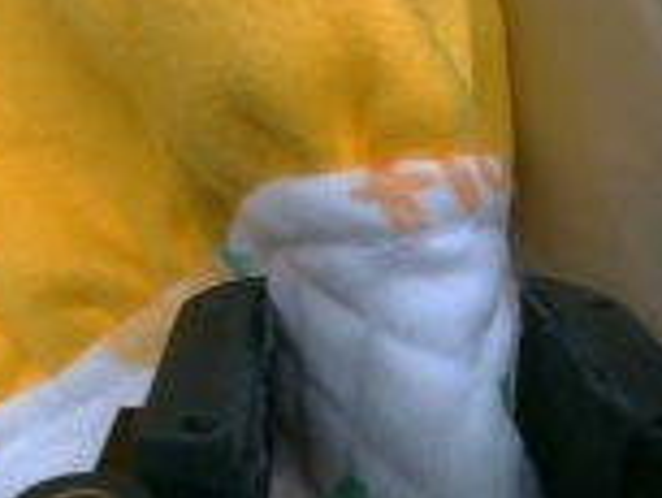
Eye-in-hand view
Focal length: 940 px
Operator: closest to cam between the spot at pixel [166, 236] and the spot at pixel [183, 67]?
A: the spot at pixel [166, 236]
B: the spot at pixel [183, 67]
Robot: B
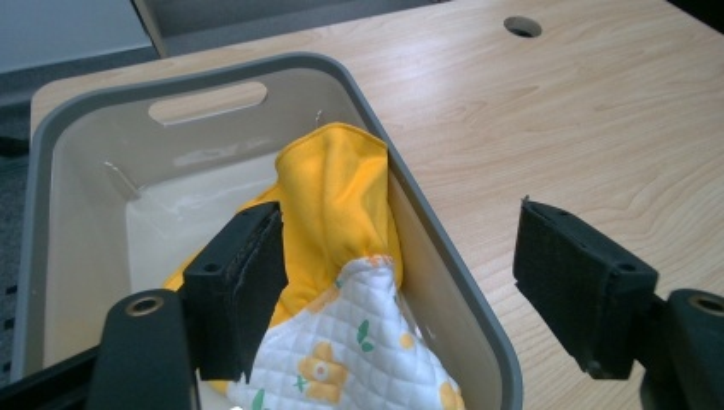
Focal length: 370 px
Operator: closest to cam between the spot at pixel [108, 388] and the spot at pixel [431, 373]?
A: the spot at pixel [108, 388]
B: the spot at pixel [431, 373]
Robot: A
